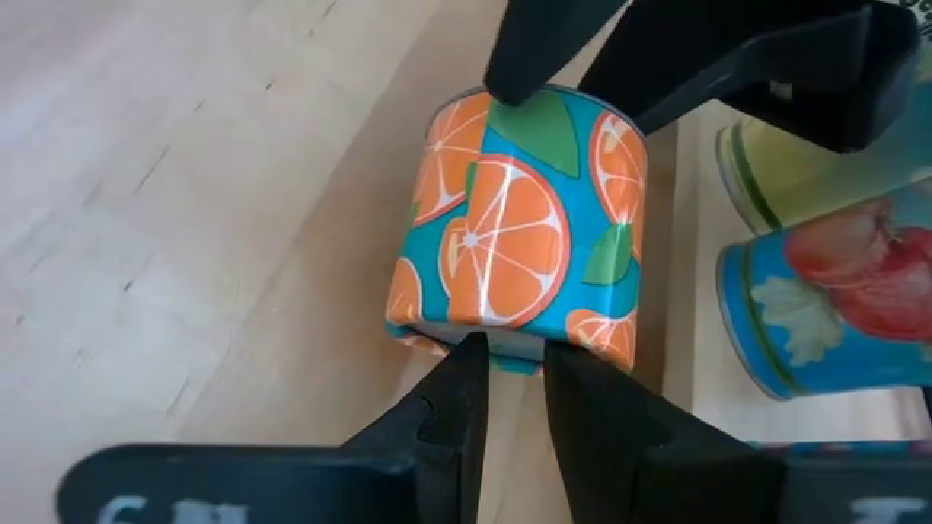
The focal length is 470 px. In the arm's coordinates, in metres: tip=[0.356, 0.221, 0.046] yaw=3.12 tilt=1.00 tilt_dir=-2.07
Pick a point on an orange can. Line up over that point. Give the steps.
Orange can: pixel (523, 235)
Where the gripper would land: (514, 348)
Error right in the picture ~ -0.014 m
Error up in the picture ~ 0.015 m
Picture right, in the arm's axes = (cos(yaw), sin(yaw)) = (cos(3.12), sin(3.12)) = (-1.000, 0.022)
Picture up, in the arm's axes = (-sin(yaw), cos(yaw)) = (-0.022, -1.000)
Move = error right * picture right + error up * picture up = -0.014 * (-1.000, 0.022) + 0.015 * (-0.022, -1.000) = (0.014, -0.015) m
New position = tip + move = (0.356, 0.221) + (0.014, -0.015) = (0.370, 0.206) m
Distance to move = sqrt(0.014**2 + (-0.015)**2) = 0.021 m
Lined up to begin with (within 0.02 m)? 0.021 >= 0.02, so no
